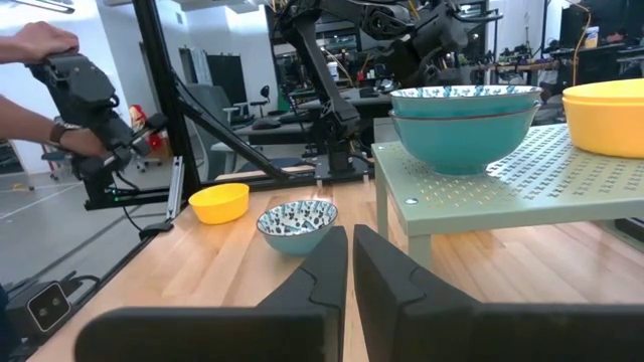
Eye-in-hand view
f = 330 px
Query: Tell me if the yellow bowl @ (219, 202) is wider than 0.2 meters. Answer yes or no.
Result: No
Query: Can you measure the yellow bowl @ (219, 202) to the top patterned bowl @ (448, 102)?
Result: 0.478 meters
Query: the depth at the yellow bowl @ (219, 202)?
Result: 0.608 meters
Query: camera to the top patterned bowl @ (448, 102) distance pls
Result: 0.231 meters
